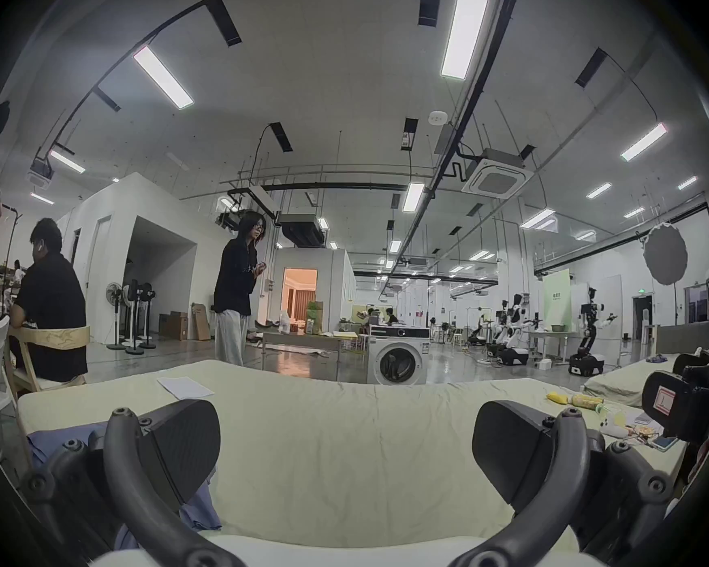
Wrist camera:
Relative to the camera, point 380,382 sits at a depth of 2.06 meters.
Looking at point 429,318 and point 430,109, the one further back is point 429,318.
The depth of point 334,133 is 4.97 meters.
